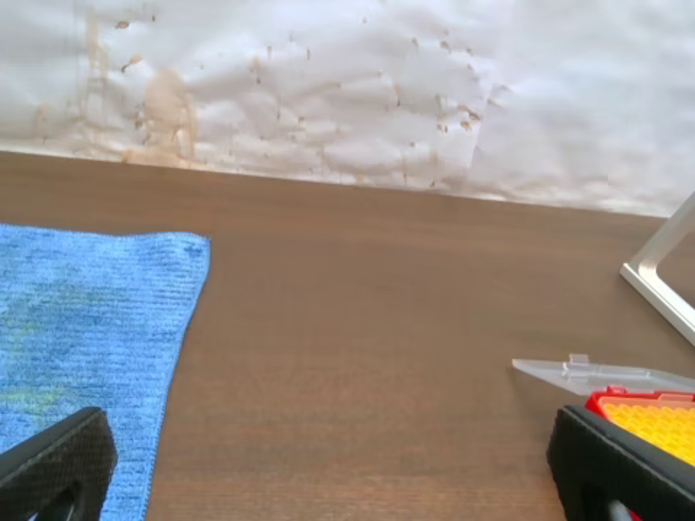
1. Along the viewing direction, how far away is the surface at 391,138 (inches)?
Roughly 23.7 inches from the viewpoint.
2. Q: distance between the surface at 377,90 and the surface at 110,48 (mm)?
Straight line: 308 millimetres.
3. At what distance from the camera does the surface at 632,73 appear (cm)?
I'd estimate 60.0 centimetres.
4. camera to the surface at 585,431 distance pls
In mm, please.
Maybe 84 millimetres.
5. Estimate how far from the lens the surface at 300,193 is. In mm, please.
The surface at 300,193 sits about 576 millimetres away.
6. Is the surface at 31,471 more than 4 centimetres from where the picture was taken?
Yep
